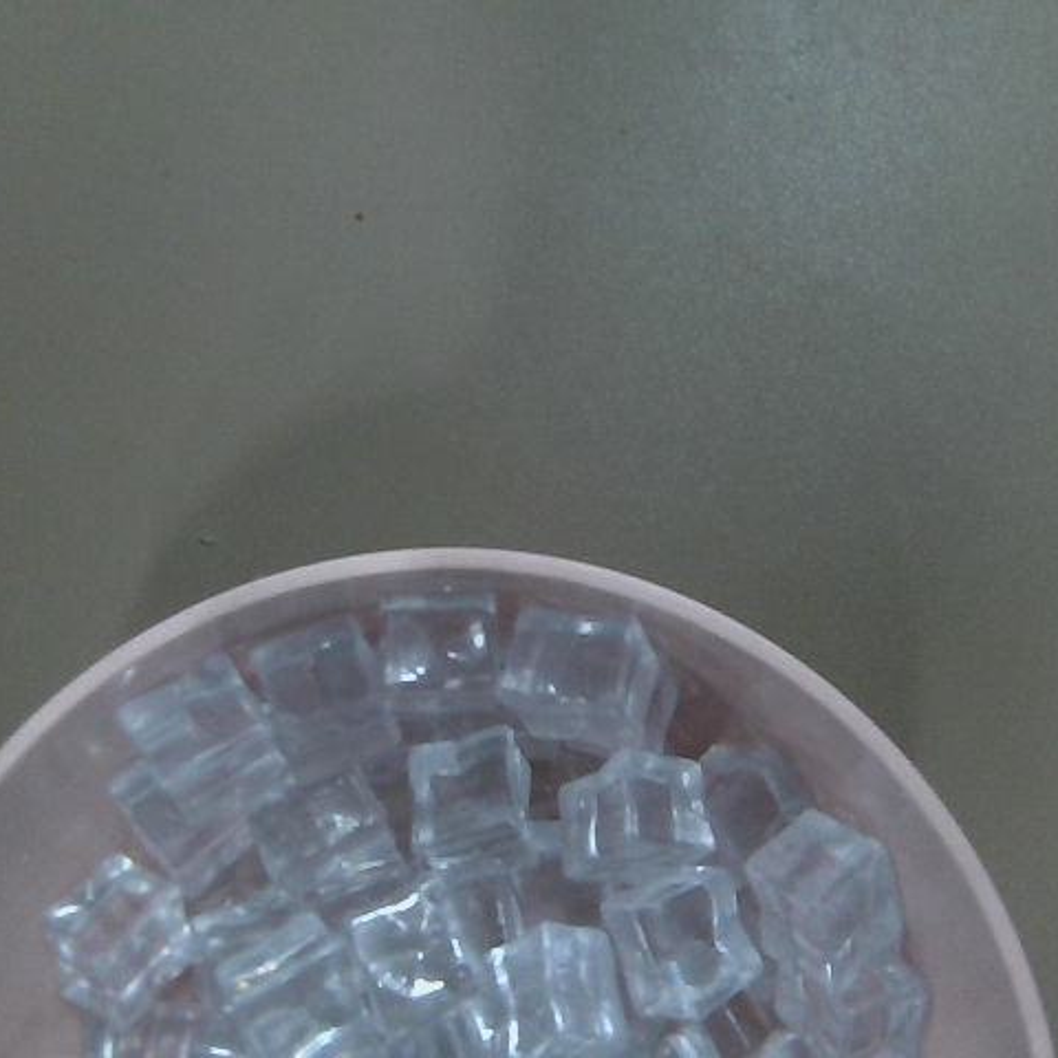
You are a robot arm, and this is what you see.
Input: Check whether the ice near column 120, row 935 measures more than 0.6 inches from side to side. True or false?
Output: true
